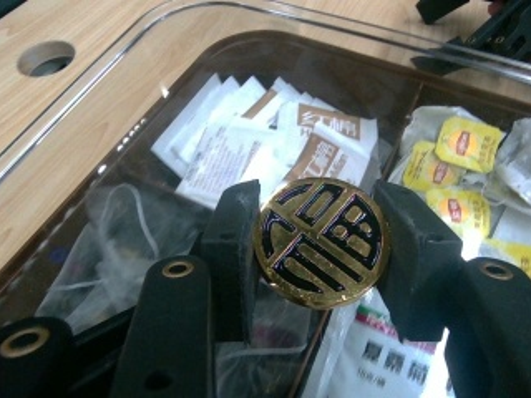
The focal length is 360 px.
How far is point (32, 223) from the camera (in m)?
0.23
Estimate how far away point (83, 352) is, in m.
0.06
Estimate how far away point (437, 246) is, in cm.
7.5
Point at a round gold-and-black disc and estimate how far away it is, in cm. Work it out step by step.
Location: (321, 242)
Edge pixels: (264, 204), (377, 279)
Span in the image = √((377 − 264)² + (279 − 204)²) = 136 px
True span ≈ 3.4 cm
Depth = focal length × true span / span in the image = 360 × 3.4 / 136 = 9.0 cm
